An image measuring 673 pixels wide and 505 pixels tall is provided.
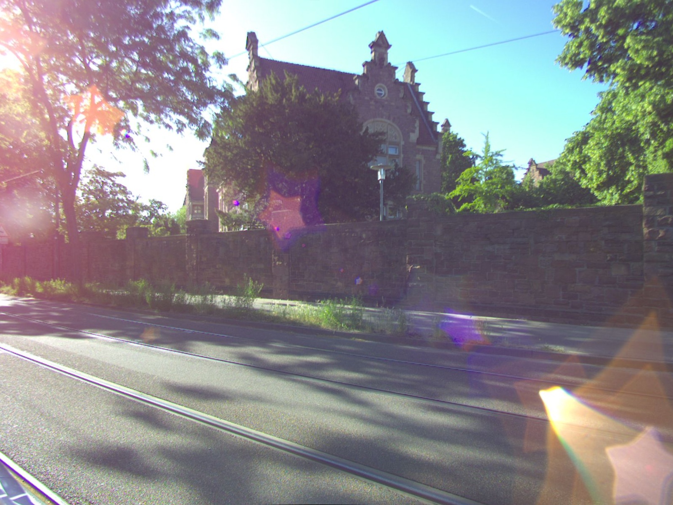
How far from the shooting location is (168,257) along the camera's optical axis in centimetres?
1717

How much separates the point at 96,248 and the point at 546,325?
2087cm

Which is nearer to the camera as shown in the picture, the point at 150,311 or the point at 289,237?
the point at 150,311

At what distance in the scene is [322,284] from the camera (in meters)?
12.4

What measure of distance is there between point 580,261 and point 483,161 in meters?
38.4

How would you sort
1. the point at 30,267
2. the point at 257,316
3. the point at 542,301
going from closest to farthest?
1. the point at 542,301
2. the point at 257,316
3. the point at 30,267

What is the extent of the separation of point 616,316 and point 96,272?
71.7 feet

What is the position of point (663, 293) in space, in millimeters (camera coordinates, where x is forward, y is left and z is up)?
(7803, -5840, -720)

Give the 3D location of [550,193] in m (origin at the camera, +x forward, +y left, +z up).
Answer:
(70.81, -35.13, 9.41)

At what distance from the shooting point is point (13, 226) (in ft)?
115

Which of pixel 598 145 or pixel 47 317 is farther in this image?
pixel 598 145

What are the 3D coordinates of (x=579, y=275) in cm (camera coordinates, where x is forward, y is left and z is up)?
(862, -484, -45)

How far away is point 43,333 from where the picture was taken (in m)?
8.55

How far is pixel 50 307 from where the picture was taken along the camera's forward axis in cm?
1369

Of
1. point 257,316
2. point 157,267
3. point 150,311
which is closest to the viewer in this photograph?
point 257,316

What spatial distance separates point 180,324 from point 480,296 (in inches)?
278

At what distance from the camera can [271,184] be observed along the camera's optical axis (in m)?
18.1

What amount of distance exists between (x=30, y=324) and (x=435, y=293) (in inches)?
393

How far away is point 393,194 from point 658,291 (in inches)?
532

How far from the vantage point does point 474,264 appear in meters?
9.86

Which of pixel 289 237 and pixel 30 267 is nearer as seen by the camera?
pixel 289 237

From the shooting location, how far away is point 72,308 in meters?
13.4

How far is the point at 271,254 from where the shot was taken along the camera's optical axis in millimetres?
13734
